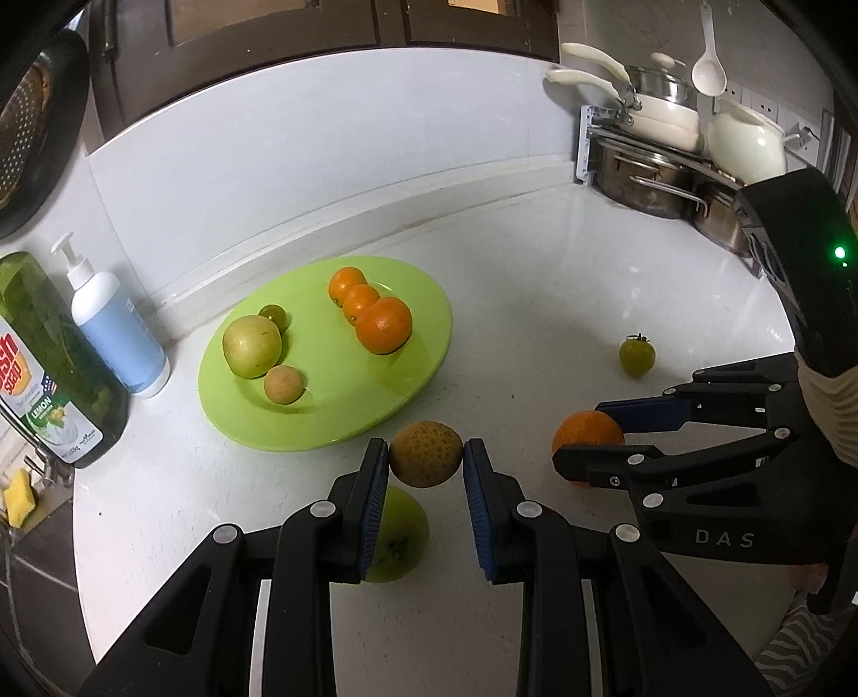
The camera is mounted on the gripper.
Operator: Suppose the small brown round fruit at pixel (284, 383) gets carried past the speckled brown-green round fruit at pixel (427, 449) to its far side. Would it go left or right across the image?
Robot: right
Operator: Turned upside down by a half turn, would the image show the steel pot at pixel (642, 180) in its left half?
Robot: yes
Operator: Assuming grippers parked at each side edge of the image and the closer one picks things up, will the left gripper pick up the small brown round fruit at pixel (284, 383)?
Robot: yes
